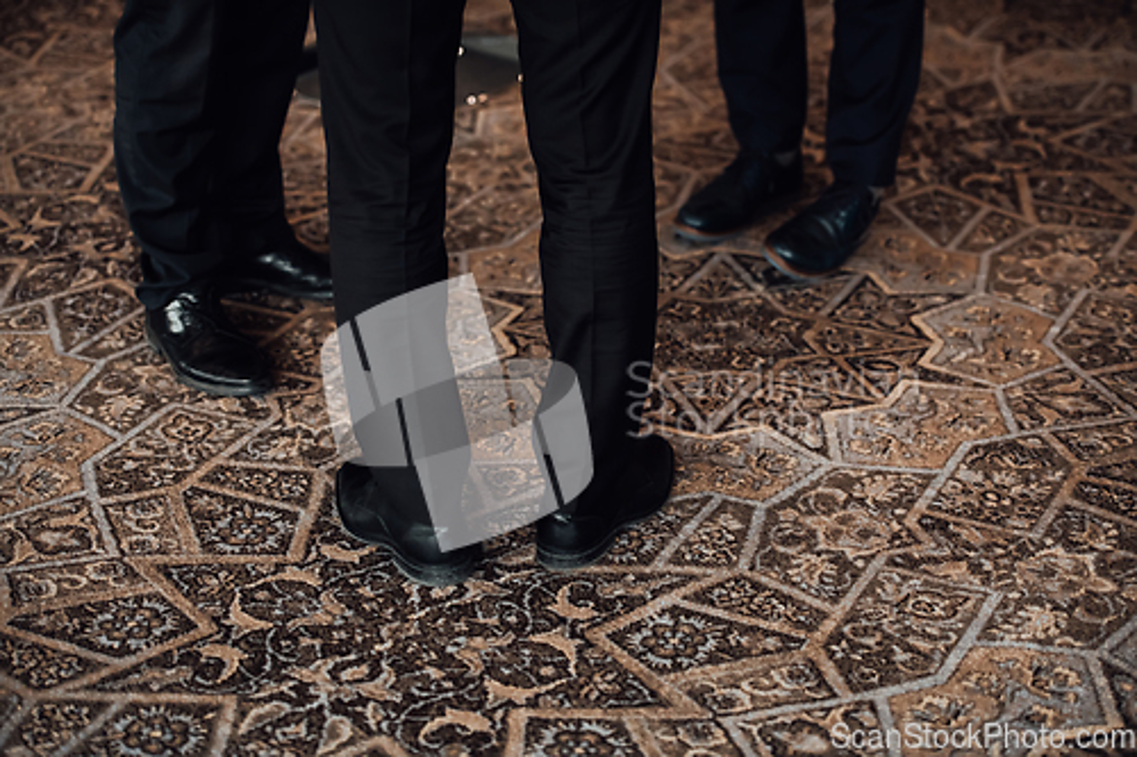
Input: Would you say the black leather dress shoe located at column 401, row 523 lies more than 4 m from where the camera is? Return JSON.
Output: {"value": false}
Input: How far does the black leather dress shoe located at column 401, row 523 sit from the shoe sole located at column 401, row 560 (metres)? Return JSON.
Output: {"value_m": 0.062}
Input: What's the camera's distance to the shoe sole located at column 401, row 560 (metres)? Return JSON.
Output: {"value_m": 2.530}
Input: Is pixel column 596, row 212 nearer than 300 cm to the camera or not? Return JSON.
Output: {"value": true}
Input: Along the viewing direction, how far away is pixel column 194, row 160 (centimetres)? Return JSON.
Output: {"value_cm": 288.7}
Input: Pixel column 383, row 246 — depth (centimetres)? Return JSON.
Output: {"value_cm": 229.4}
